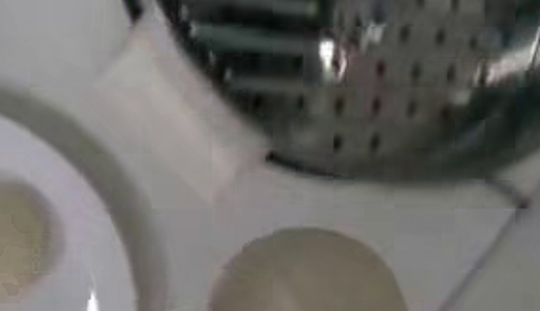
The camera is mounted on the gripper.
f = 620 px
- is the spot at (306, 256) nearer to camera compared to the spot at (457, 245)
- yep
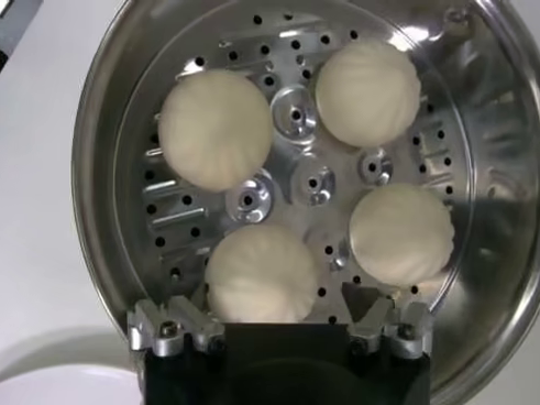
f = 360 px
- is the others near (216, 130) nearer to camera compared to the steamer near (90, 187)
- nope
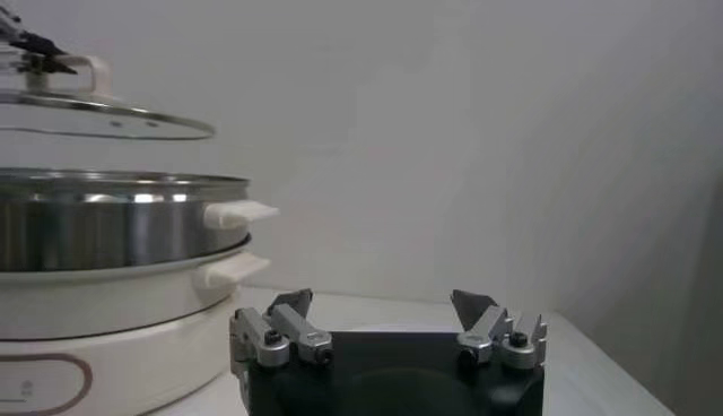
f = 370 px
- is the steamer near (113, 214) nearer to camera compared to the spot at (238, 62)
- yep
